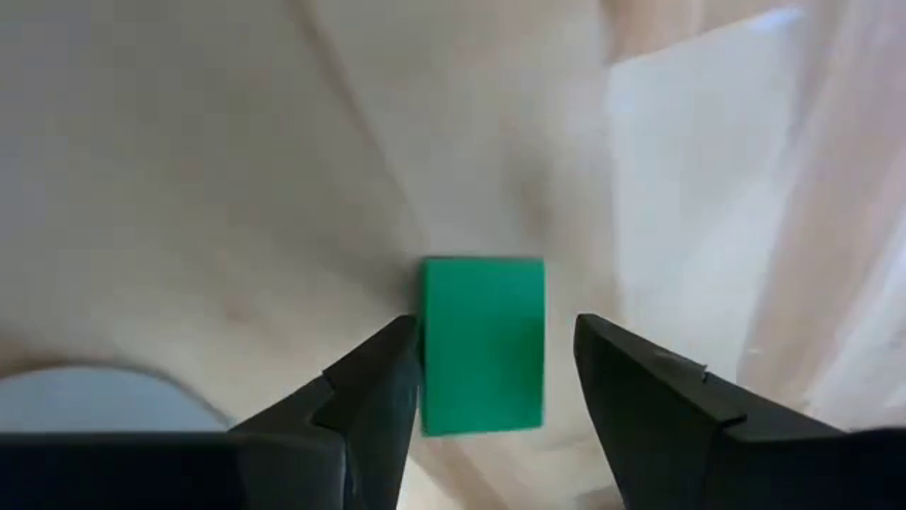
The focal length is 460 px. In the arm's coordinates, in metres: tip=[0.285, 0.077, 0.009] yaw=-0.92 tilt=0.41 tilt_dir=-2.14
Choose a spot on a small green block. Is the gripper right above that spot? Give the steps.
Small green block: at (483, 344)
Going straight down, the gripper lands at: (505, 325)
Error right in the picture ≈ -0.005 m
Error up in the picture ≈ -0.004 m
Picture right, in the arm's axes = (cos(yaw), sin(yaw)) = (cos(-0.92), sin(-0.92)) = (0.606, -0.796)
Picture up, in the arm's axes = (-sin(yaw), cos(yaw)) = (0.796, 0.606)
Move = error right × picture right + error up × picture up = -0.005 × (0.606, -0.796) + (-0.004) × (0.796, 0.606) = (-0.006, 0.002) m
Target = tip + move = (0.285, 0.077) + (-0.006, 0.002) = (0.279, 0.079) m
Distance to move = √((-0.006)² + 0.002²) = 0.006 m
Lined up (within 0.02 m)? 0.006 < 0.02, so yes
